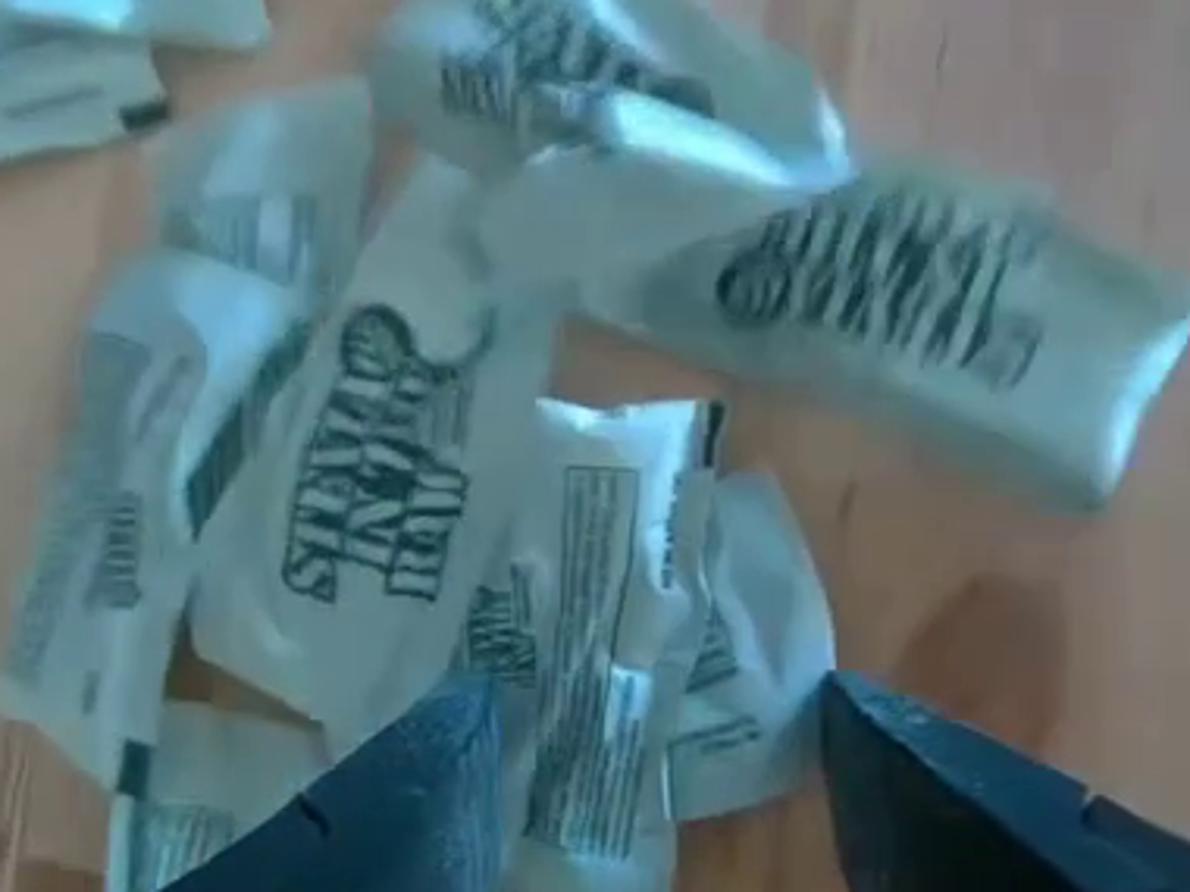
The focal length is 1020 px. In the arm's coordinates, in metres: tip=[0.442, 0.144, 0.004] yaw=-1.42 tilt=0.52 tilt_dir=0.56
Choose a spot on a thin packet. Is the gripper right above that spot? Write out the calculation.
Thin packet: pixel (743, 746)
Going straight down, the gripper lands at: (672, 708)
Gap right in the image ≈ 0.007 m
Gap up in the image ≈ -0.004 m
Image right, in the arm's axes = (cos(yaw), sin(yaw)) = (cos(-1.42), sin(-1.42)) = (0.150, -0.989)
Image up, in the arm's axes = (-sin(yaw), cos(yaw)) = (0.989, 0.150)
Move = gap right × image right + gap up × image up = 0.007 × (0.150, -0.989) + (-0.004) × (0.989, 0.150) = (-0.003, -0.008) m
Goal = tip + move = (0.442, 0.144) + (-0.003, -0.008) = (0.439, 0.136) m
Length of the move = √((-0.003)² + (-0.008)²) = 0.009 m
Lined up (within 0.02 m)? 0.009 < 0.02, so yes
